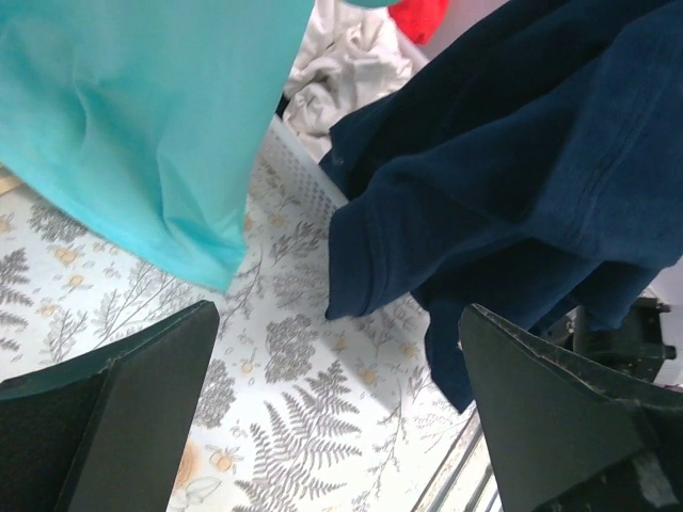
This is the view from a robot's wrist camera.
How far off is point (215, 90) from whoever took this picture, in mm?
257 millimetres or so.
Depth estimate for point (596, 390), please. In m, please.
Depth: 0.077 metres.
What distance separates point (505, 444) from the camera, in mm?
Its depth is about 111 millimetres.
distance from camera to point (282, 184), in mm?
It's 491 millimetres away.
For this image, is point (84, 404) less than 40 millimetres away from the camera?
No
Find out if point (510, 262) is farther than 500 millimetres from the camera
No
